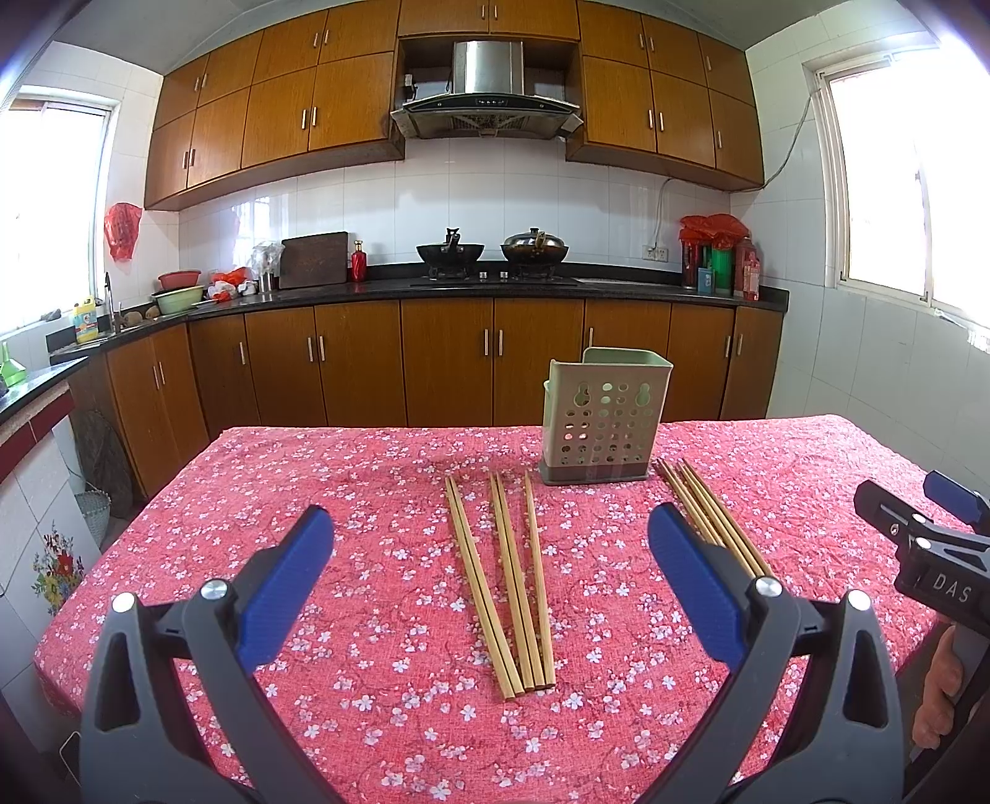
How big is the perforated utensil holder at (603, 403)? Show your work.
True size ~ 15.5 cm
Edges: (602, 481), (609, 348)
Apparent size = sqrt((609 - 602)**2 + (481 - 348)**2) = 133 px
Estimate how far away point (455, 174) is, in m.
1.781
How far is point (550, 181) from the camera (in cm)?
182.0
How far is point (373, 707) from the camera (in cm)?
16.8
